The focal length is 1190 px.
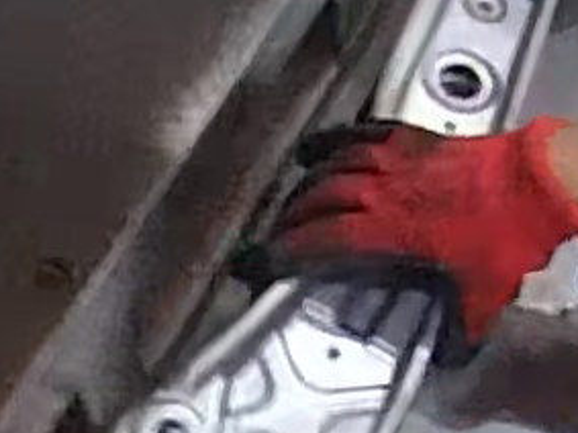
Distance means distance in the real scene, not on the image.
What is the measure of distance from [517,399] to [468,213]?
144mm

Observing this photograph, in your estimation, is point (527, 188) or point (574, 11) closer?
point (527, 188)

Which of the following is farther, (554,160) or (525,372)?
(525,372)

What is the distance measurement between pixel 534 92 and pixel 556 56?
3.4 centimetres

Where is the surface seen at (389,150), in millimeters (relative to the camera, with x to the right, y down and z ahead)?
(47, -31, 558)

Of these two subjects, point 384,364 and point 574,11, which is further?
point 574,11

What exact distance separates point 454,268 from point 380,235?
37 mm

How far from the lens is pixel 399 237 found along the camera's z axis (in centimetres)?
53.6

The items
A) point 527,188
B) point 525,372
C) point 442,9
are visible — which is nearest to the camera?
point 527,188

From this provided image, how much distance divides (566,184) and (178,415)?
0.198 metres

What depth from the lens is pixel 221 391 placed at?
21.20 inches

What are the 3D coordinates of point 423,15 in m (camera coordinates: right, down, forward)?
(0.076, -0.114, 0.666)

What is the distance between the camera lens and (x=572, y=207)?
515 mm

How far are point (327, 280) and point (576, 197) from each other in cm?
12.6

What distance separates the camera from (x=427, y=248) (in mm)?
535

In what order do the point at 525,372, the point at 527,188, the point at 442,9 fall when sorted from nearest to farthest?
the point at 527,188 < the point at 525,372 < the point at 442,9

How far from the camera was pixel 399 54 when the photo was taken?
0.656 metres

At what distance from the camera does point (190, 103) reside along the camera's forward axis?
1.677ft

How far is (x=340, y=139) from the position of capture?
0.580 metres

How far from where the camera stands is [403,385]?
54.9 centimetres

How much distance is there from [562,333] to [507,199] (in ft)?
0.387

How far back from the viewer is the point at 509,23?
689mm

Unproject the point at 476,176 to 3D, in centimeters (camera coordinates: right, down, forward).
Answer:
(8.3, -1.8, 52.3)
